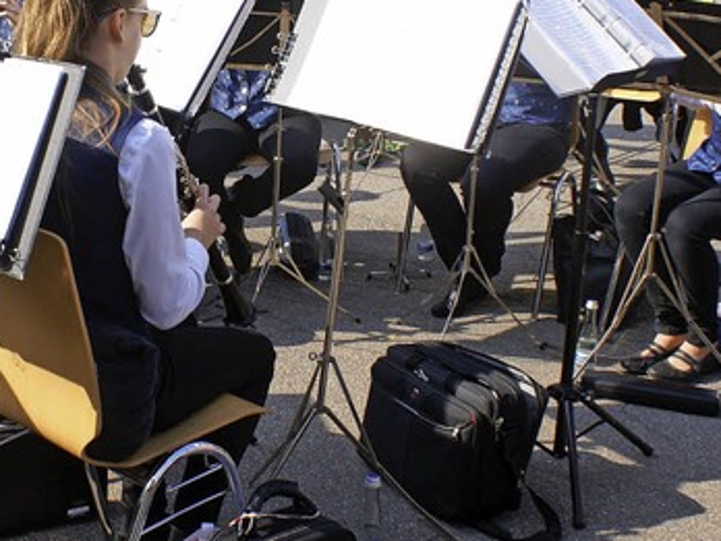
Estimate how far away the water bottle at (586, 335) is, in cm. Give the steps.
Edges: (591, 299), (581, 370)
Physical size ≈ 26.9 cm
Size in the image = √((591 − 581)² + (370 − 299)²) = 72 px
Focal length ≈ 1390 px
Depth = focal length × physical size ÷ size in the image = 1390 × 26.9 ÷ 72 = 519.3 cm
